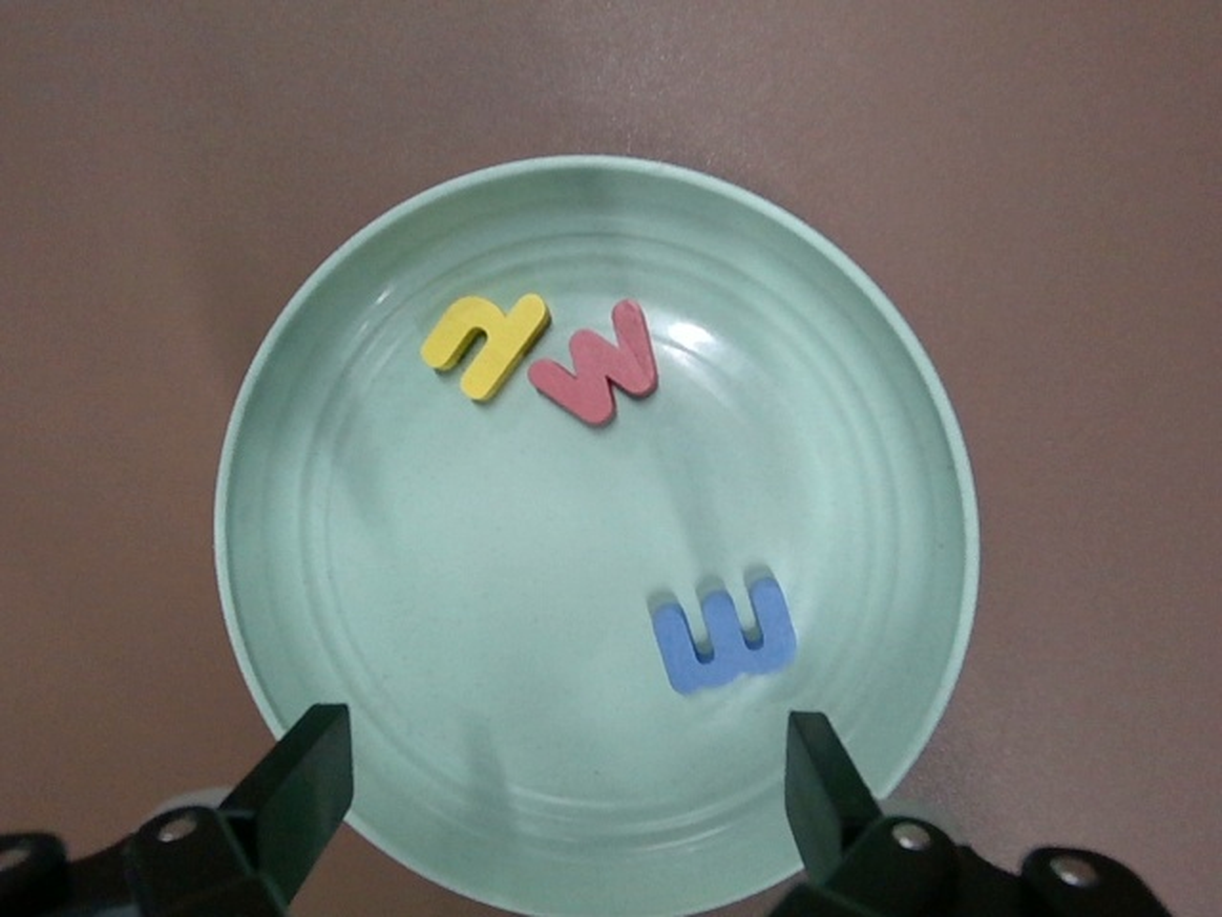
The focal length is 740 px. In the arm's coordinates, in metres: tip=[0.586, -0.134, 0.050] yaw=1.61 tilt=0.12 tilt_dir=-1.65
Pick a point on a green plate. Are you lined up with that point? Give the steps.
Green plate: pixel (382, 631)
Going straight down, the gripper lands at: (602, 668)
Error right in the picture ≈ -0.066 m
Error up in the picture ≈ 0.010 m
Picture right, in the arm's axes = (cos(yaw), sin(yaw)) = (cos(1.61), sin(1.61)) = (-0.039, 0.999)
Picture up, in the arm's axes = (-sin(yaw), cos(yaw)) = (-0.999, -0.039)
Move = error right · picture right + error up · picture up = -0.066 · (-0.039, 0.999) + 0.010 · (-0.999, -0.039) = (-0.007, -0.066) m
Target = tip + move = (0.586, -0.134) + (-0.007, -0.066) = (0.579, -0.200) m
Length of the move = √((-0.007)² + (-0.066)²) = 0.066 m
Lined up (within 0.02 m)? 0.066 ≥ 0.02, so no
